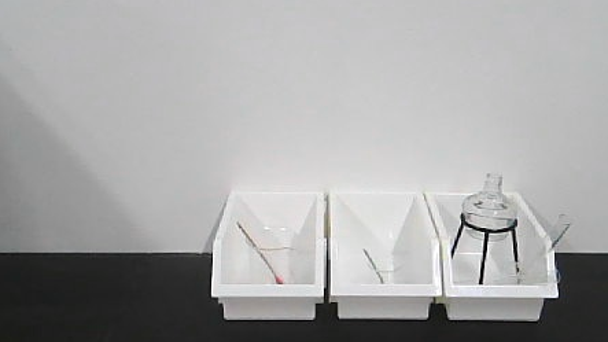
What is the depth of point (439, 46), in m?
1.016
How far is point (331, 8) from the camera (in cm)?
99.1
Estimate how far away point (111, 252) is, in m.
1.144
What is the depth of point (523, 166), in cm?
109.2
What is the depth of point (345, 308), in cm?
95.5
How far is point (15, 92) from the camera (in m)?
1.044
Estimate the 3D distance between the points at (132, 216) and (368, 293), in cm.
43.9
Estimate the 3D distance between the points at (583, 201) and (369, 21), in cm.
46.4
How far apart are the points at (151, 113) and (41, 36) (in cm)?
19.3
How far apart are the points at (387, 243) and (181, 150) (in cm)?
36.9
